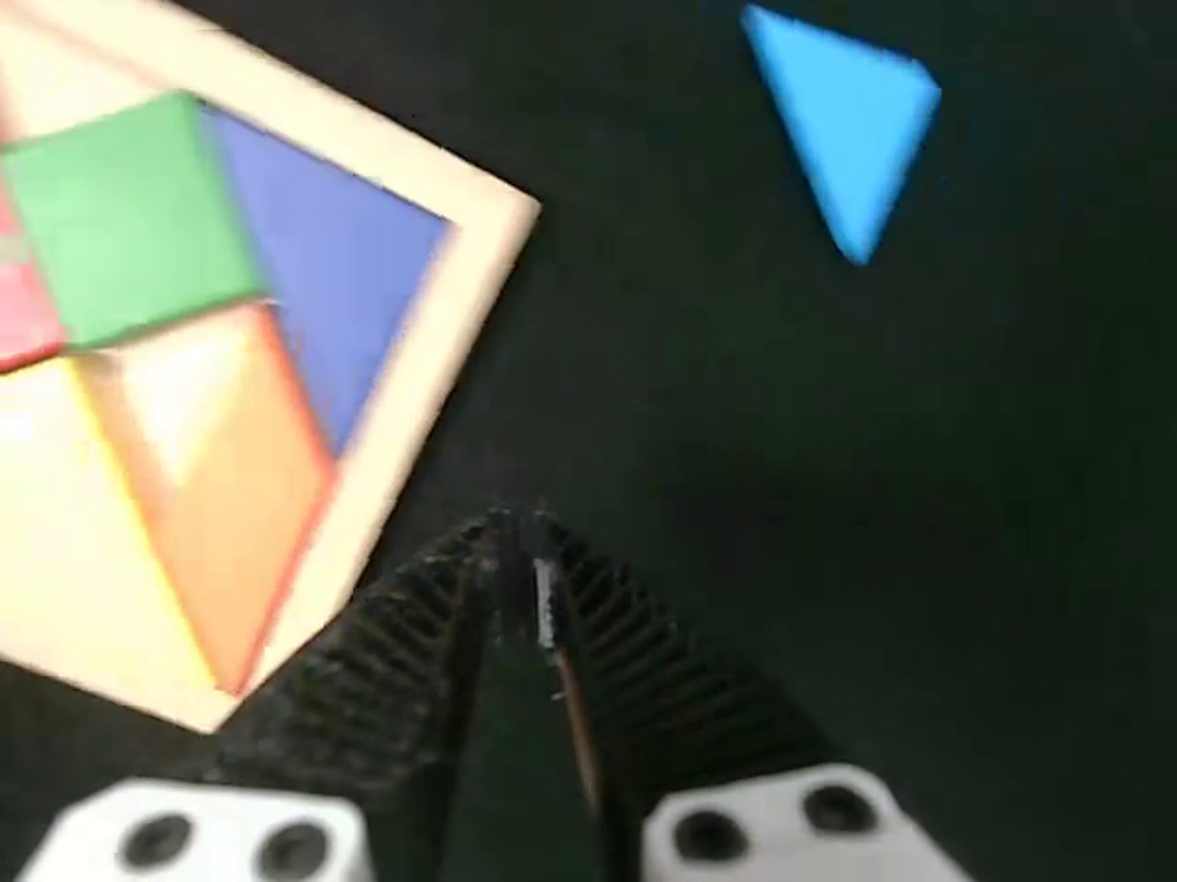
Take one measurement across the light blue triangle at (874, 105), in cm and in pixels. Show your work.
Real size ≈ 2.9 cm
Opposite edges: (793, 140), (934, 80)
Apparent size = √((934 − 793)² + (140 − 80)²) = 153 px
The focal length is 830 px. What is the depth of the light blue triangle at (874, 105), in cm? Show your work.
Depth = focal length × real size / apparent size = 830 × 2.9 / 153 = 15.7 cm
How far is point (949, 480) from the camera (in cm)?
17.5
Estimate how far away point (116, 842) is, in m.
0.071
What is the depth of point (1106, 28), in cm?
16.1
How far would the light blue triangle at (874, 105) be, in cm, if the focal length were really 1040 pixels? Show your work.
Depth = focal length × real size / apparent size = 1040 × 2.9 / 153 = 19.7 cm
